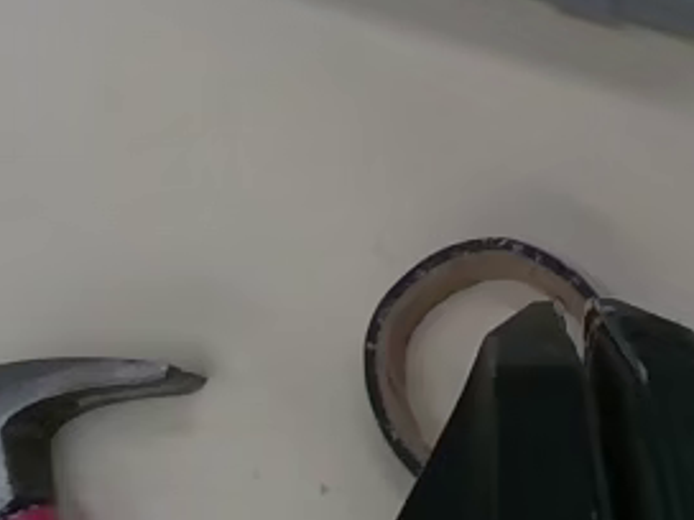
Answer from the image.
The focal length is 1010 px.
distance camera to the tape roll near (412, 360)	16.2 cm
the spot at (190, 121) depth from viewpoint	19.2 cm
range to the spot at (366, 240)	17.3 cm
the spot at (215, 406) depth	17.2 cm
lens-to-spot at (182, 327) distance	17.8 cm
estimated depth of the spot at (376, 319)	15.8 cm
